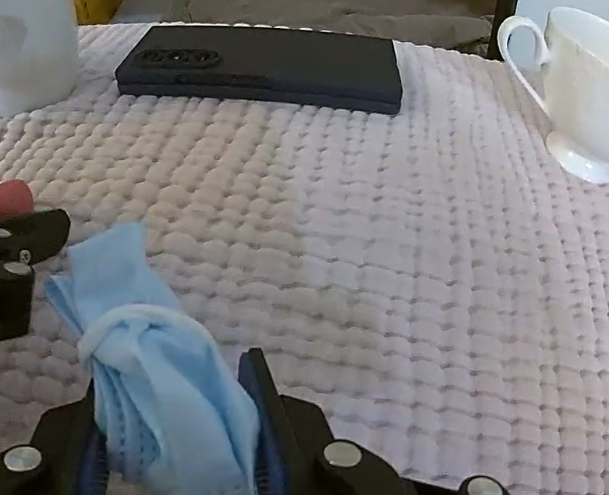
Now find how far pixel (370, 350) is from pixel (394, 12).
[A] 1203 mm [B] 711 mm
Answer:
[A]
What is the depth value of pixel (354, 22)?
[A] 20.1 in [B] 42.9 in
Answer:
[B]
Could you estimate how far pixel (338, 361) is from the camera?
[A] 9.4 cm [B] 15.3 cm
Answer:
[B]
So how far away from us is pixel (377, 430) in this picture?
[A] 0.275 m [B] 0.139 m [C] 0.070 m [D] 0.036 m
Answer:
[B]
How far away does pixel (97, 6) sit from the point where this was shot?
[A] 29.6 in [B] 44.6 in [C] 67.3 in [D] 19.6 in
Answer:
[B]
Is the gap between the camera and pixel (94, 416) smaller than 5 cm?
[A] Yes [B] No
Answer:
[B]
